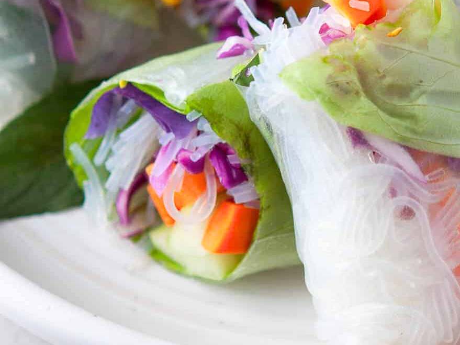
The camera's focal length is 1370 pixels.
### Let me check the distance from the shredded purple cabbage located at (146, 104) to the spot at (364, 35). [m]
Somewhere around 0.051 m.

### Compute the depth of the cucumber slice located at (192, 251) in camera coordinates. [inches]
About 10.6 in from the camera.

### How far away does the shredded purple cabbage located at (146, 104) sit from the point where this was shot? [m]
I'd estimate 0.264 m.

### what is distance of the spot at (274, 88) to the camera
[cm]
Somewhere near 23.6 cm.

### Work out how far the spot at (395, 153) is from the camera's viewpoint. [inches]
Depth: 9.3 in.

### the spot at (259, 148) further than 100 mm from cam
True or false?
true

